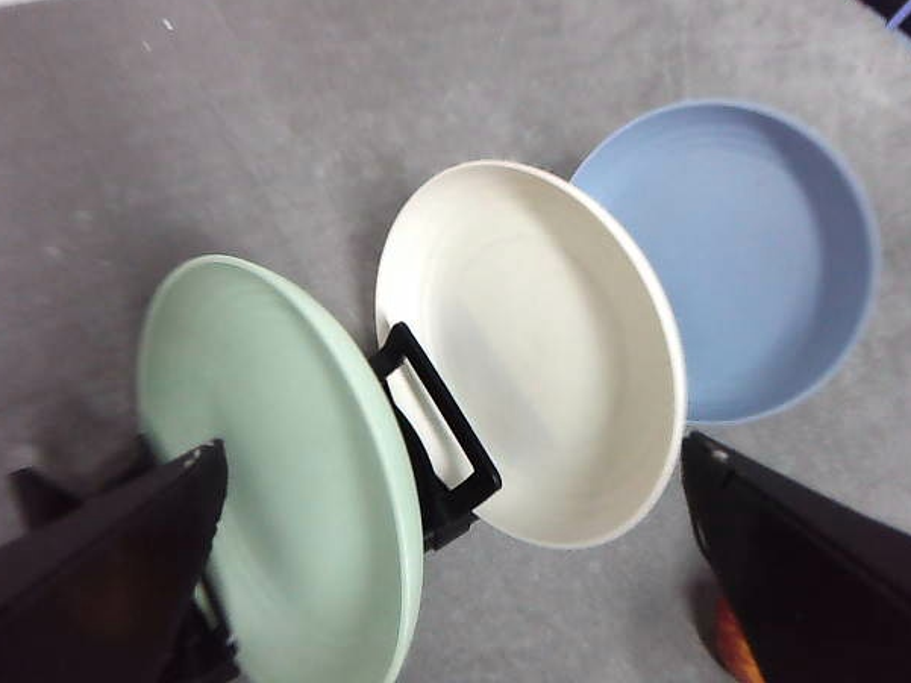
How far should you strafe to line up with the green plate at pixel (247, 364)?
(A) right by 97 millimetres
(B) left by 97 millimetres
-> B
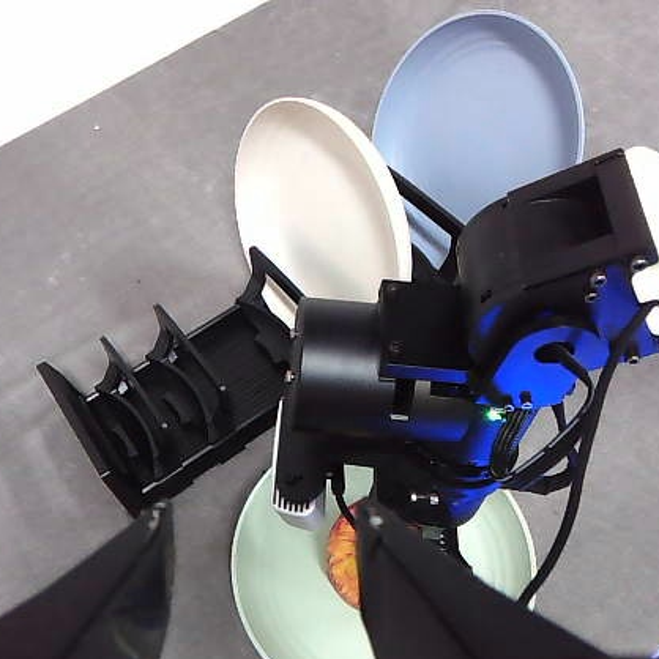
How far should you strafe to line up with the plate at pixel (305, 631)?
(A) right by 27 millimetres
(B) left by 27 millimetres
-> A
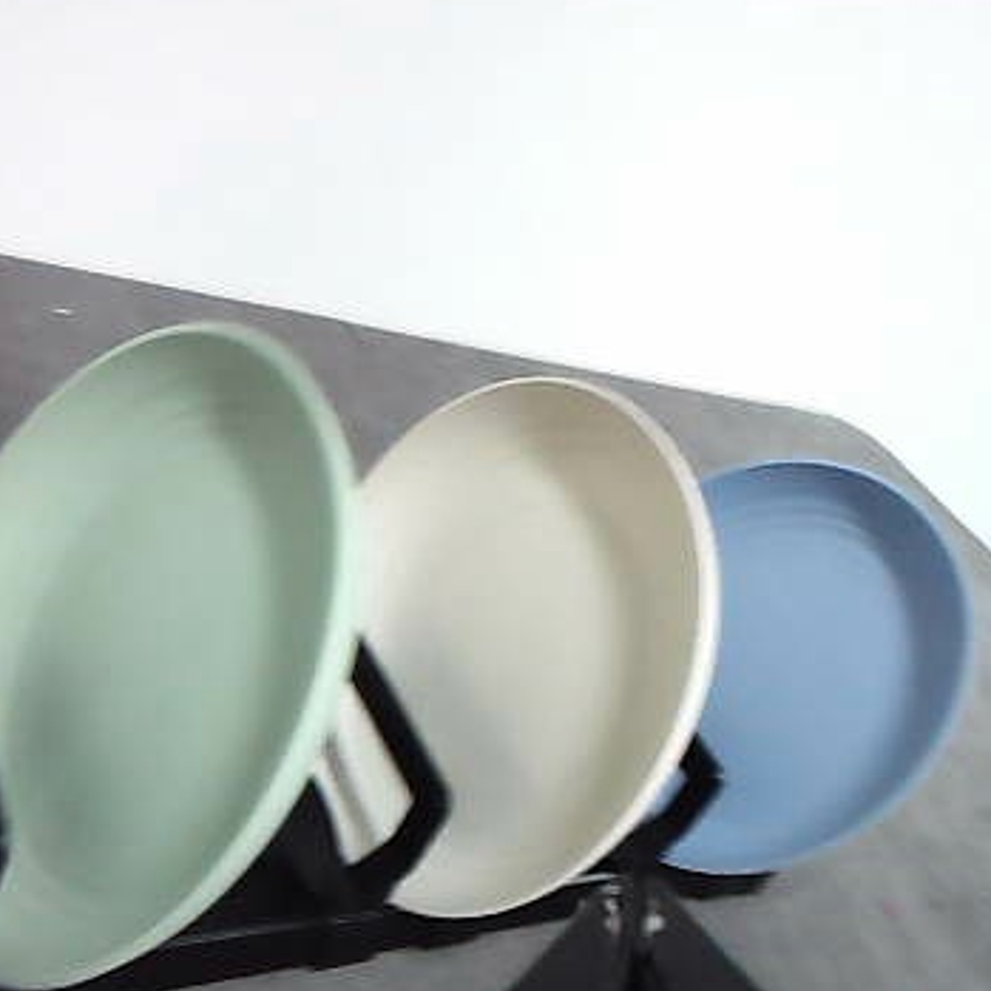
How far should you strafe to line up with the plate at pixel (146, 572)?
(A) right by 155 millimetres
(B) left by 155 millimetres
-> B
